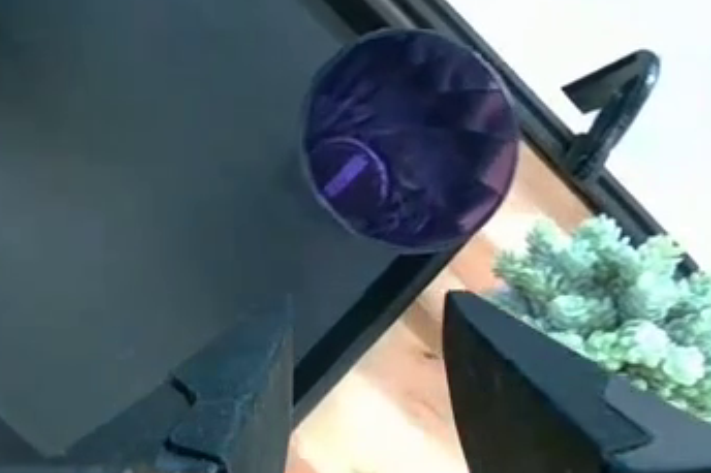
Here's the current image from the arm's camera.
Q: Tell me whether the plant is left or right of the end effector. Return JSON.
A: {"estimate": "right"}
Q: If the hand keeps moving straight where it points, how far until the fingertips are level with the plant (cm)? Return JSON.
A: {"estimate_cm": 17.9}
Q: To aim straight at the plant, how far up or down in the gripper's own frame should the gripper travel (cm)? Return JSON. Positive means up.
A: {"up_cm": -10.8}
